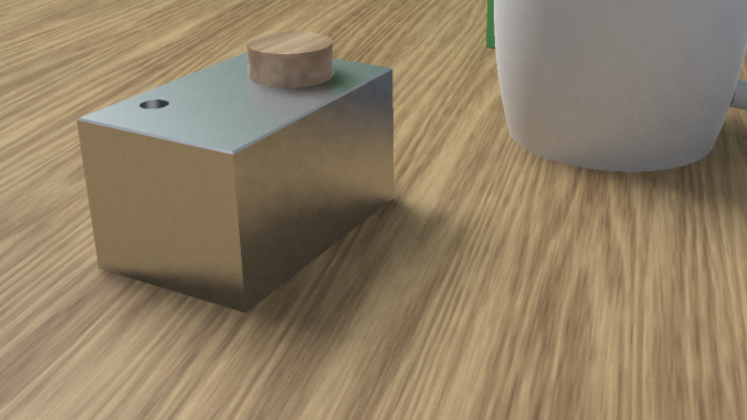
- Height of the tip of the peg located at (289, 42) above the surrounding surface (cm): 0.9
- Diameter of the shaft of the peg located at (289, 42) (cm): 2.3
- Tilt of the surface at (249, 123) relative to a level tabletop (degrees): 0
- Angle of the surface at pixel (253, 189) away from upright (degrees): 0
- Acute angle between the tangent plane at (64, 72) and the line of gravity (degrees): 90
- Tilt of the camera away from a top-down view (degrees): 64
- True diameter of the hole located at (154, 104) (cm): 0.7
